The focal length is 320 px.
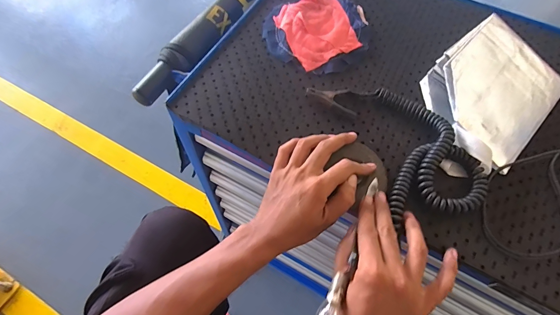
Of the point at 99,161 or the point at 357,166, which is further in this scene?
the point at 99,161

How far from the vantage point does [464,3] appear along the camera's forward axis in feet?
2.06

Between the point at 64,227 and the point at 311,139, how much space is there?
1.69 meters

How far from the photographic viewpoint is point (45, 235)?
1588 millimetres

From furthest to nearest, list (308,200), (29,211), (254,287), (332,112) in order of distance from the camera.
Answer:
1. (29,211)
2. (254,287)
3. (332,112)
4. (308,200)

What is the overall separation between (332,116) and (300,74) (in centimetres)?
8.6

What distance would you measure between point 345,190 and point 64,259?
1.80m

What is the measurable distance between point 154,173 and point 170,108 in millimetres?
1150

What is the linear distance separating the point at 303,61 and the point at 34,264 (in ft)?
5.87

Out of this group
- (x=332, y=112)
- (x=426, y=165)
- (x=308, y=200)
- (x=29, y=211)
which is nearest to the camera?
(x=308, y=200)

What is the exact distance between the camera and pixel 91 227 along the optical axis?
1.68 metres

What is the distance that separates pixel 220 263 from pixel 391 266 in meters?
0.18

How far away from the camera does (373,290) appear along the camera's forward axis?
32.0 cm

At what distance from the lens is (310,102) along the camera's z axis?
46.8cm

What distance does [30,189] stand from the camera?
148.7 centimetres

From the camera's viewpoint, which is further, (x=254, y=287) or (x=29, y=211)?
(x=29, y=211)

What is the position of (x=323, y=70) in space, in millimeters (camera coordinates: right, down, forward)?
(67, -134, 499)

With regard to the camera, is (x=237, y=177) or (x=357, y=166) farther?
(x=237, y=177)

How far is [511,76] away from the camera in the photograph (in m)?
0.47

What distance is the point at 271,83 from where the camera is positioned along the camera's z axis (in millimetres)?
484

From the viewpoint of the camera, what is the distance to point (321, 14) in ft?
1.77

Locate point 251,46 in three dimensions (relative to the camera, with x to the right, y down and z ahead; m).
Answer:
(-0.046, -0.180, 0.521)

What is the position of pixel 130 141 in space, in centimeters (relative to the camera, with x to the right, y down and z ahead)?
(-82.2, -9.1, 175.9)
